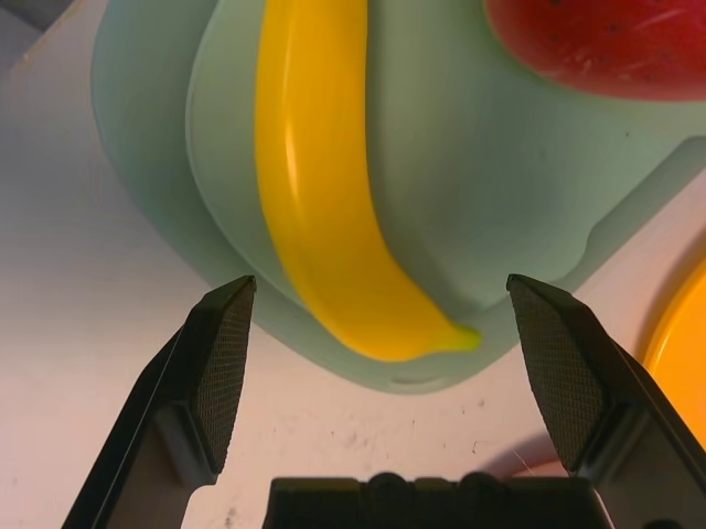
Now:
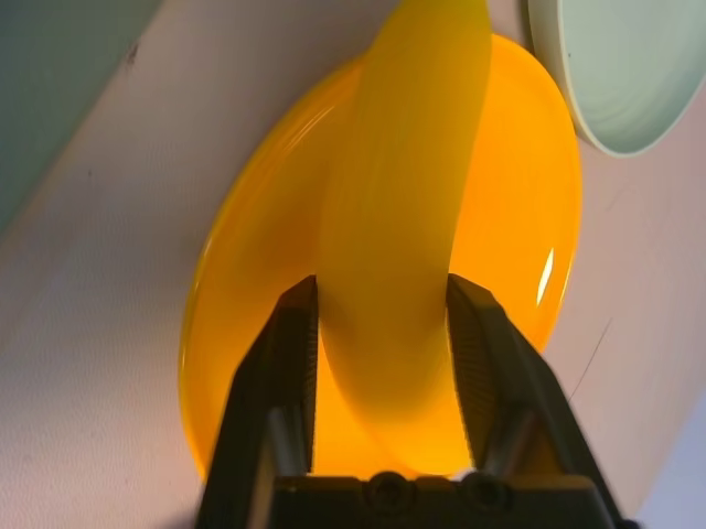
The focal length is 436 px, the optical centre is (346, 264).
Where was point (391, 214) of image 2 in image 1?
out of view
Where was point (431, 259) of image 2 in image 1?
out of view
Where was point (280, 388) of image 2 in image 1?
on the gripper
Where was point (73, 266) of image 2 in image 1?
[615, 275]
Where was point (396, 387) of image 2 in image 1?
out of view
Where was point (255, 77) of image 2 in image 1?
out of view
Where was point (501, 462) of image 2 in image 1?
on the gripper
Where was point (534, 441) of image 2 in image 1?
on the gripper
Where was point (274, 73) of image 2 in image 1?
out of view
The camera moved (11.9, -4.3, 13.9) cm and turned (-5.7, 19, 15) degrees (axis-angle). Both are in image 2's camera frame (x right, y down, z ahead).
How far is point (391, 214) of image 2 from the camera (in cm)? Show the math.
Match in image 1: out of view, so can't triangulate
Depth by eye ≈ 10.6 cm
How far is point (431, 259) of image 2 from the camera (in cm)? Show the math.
Match in image 1: out of view, so can't triangulate
Depth by eye ≈ 11.2 cm
